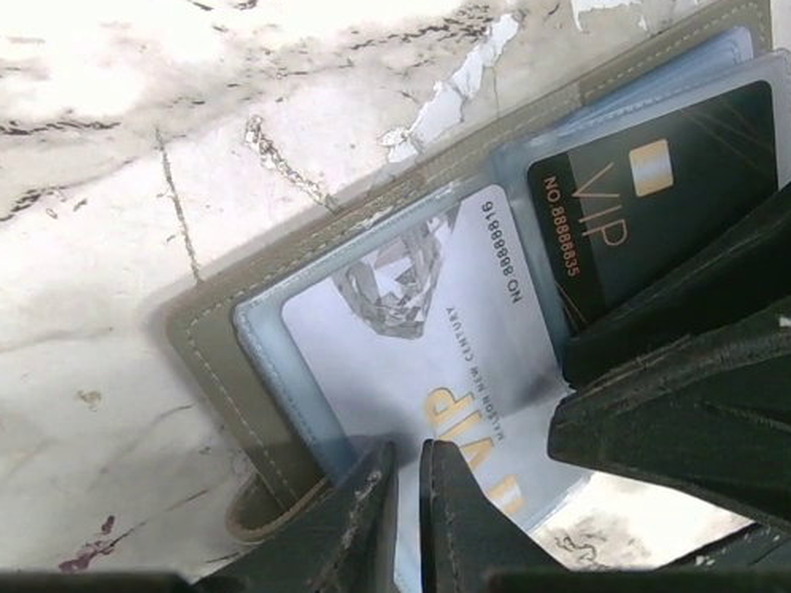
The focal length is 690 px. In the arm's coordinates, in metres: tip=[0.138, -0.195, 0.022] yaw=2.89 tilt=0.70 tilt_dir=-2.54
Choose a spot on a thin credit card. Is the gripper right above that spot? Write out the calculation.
Thin credit card: at (639, 196)
Where the gripper would land: (383, 428)
Error right in the picture ≈ 0.059 m
Error up in the picture ≈ 0.051 m
Picture right, in the arm's axes = (cos(yaw), sin(yaw)) = (cos(2.89), sin(2.89)) = (-0.969, 0.249)
Picture up, in the arm's axes = (-sin(yaw), cos(yaw)) = (-0.249, -0.969)
Move = error right * picture right + error up * picture up = 0.059 * (-0.969, 0.249) + 0.051 * (-0.249, -0.969) = (-0.070, -0.035) m
Goal = tip + move = (0.138, -0.195) + (-0.070, -0.035) = (0.068, -0.230) m
Length of the move = sqrt((-0.070)^2 + (-0.035)^2) = 0.078 m
Lined up (within 0.02 m)? 0.078 >= 0.02, so no
